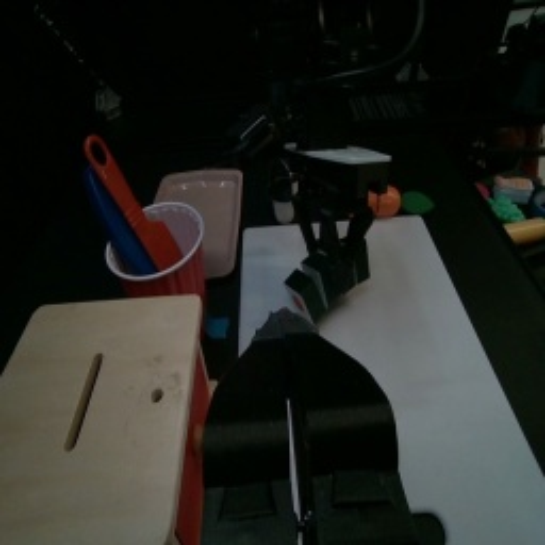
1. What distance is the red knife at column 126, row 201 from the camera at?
33.1 cm
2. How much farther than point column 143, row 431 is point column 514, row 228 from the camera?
40.3 cm
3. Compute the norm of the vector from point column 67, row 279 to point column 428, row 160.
61.6 cm
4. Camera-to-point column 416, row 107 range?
72.4 cm
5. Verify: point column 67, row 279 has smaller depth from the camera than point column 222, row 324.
no
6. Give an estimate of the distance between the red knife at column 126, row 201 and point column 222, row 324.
14.8 cm
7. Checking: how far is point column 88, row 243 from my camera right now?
53.3 cm
